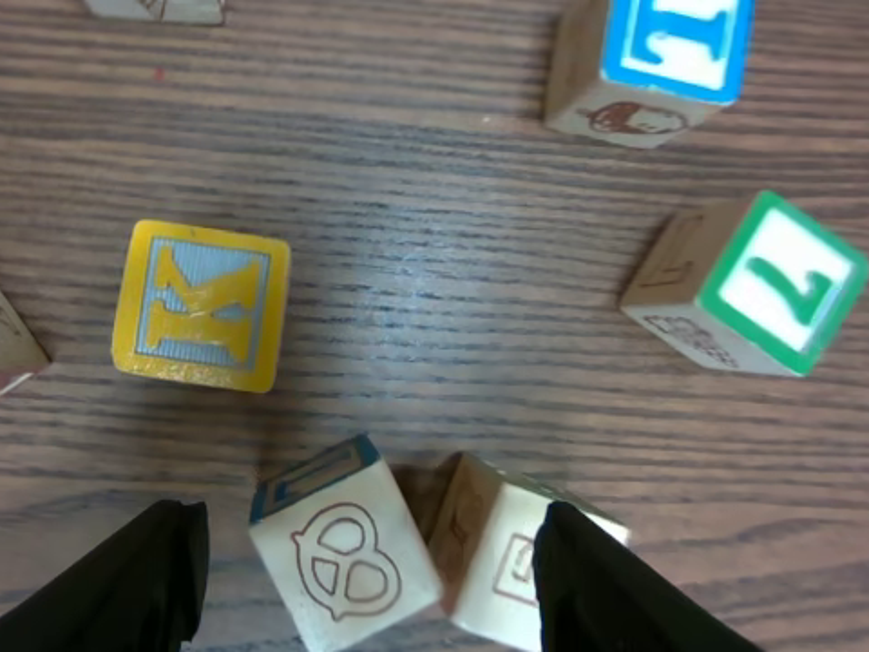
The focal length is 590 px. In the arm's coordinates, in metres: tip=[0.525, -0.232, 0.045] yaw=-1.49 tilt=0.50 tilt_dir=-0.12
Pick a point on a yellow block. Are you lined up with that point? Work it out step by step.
Yellow block: pixel (201, 306)
Going straight down, the gripper lands at: (336, 506)
Gap right in the picture: about -0.026 m
Gap up in the picture: about 0.037 m
Picture right, in the arm's axes = (cos(yaw), sin(yaw)) = (cos(-1.49), sin(-1.49)) = (0.081, -0.997)
Picture up, in the arm's axes = (-sin(yaw), cos(yaw)) = (0.997, 0.081)
Move = gap right * picture right + gap up * picture up = -0.026 * (0.081, -0.997) + 0.037 * (0.997, 0.081) = (0.035, 0.029) m
Goal = tip + move = (0.525, -0.232) + (0.035, 0.029) = (0.560, -0.203) m
Length of the move = sqrt(0.035^2 + 0.029^2) = 0.045 m
Lined up (within 0.02 m)? 0.045 >= 0.02, so no
